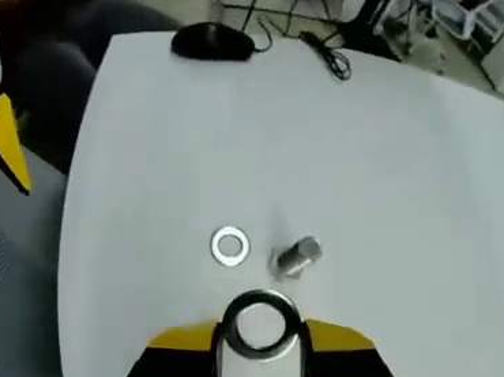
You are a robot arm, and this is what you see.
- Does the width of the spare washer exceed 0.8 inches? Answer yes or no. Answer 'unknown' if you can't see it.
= Yes
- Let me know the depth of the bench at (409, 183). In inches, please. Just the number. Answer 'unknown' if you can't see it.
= 13.1
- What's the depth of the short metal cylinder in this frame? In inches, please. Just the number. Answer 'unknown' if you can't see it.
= 8.0
